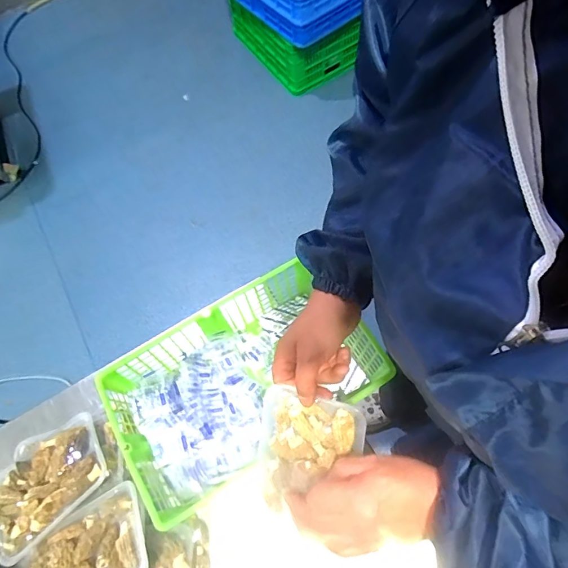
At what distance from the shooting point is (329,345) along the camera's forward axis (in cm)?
40.9

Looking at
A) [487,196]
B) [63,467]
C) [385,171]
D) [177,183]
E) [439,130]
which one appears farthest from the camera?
[177,183]

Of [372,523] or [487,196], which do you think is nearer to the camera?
[487,196]

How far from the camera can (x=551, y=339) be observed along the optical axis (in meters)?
0.160

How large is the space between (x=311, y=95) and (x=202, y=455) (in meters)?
1.709

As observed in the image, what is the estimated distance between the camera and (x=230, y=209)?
1632 millimetres

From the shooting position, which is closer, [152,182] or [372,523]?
[372,523]

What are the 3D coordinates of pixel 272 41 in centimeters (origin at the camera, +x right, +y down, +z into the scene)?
(-4.9, -103.2, 175.7)

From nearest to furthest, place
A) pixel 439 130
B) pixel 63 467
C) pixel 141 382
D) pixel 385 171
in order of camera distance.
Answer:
pixel 439 130 < pixel 385 171 < pixel 63 467 < pixel 141 382

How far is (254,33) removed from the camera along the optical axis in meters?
1.844

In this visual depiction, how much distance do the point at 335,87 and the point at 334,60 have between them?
0.105 metres

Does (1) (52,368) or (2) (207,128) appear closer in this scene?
(1) (52,368)

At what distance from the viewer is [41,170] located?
1782mm

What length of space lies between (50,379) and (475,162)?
1.597 m

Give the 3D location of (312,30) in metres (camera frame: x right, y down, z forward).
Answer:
(0.110, -0.978, 1.588)

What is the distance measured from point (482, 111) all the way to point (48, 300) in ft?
5.717

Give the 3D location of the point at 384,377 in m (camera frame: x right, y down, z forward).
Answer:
(0.125, 0.117, 0.515)

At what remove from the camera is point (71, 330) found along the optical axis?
1.527 meters

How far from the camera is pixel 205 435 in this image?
0.561m

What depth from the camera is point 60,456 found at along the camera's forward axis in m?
0.532

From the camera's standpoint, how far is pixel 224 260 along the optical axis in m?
1.552

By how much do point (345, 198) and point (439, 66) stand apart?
0.696 ft

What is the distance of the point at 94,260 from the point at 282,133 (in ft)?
3.069
